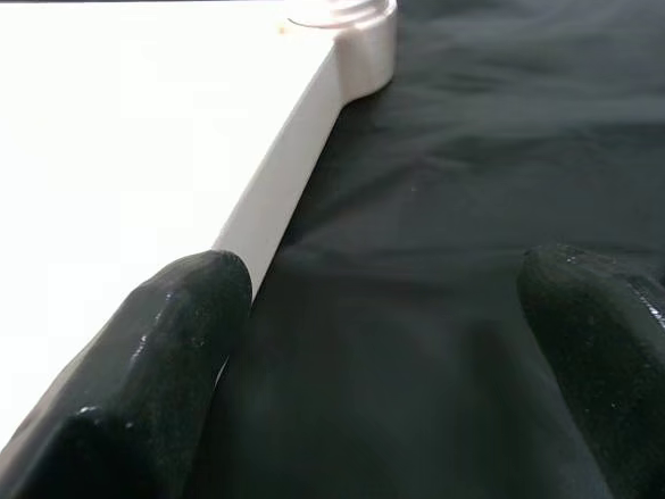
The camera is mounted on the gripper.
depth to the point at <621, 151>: 19.2 centimeters
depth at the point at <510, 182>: 18.7 centimeters
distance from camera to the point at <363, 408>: 13.2 centimeters
